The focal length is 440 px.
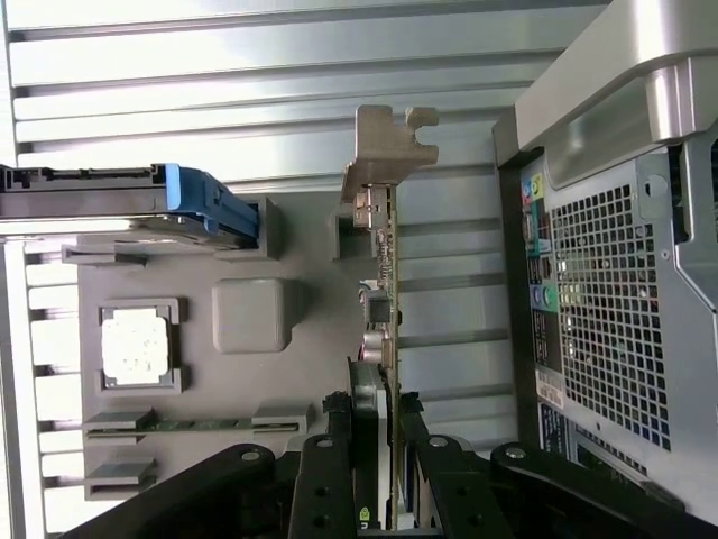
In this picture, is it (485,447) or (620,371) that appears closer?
(620,371)

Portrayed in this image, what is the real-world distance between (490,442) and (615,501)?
0.824 ft

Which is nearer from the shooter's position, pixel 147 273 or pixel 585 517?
pixel 585 517

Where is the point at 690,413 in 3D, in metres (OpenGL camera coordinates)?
(0.124, -0.052, -0.163)

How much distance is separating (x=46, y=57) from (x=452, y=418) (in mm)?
395

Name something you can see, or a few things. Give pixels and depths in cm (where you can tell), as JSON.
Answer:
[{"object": "tray", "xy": [252, 231], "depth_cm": 26.2}, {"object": "gpu", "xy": [386, 281]}]

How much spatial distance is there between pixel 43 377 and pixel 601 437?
36.5 cm

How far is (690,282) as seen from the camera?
6.28 inches

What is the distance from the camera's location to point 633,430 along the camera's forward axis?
19.8 centimetres

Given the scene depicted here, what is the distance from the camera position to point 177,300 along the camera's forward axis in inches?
11.80

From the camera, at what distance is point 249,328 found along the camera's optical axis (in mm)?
169

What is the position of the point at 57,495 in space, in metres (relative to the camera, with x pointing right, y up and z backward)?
(-0.218, -0.160, -0.317)

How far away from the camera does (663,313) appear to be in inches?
6.81

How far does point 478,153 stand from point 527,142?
67mm

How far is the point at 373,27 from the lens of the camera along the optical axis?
0.319 metres

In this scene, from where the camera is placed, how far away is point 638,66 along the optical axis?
159mm

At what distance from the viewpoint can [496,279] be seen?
0.318 m

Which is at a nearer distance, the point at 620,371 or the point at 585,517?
the point at 585,517
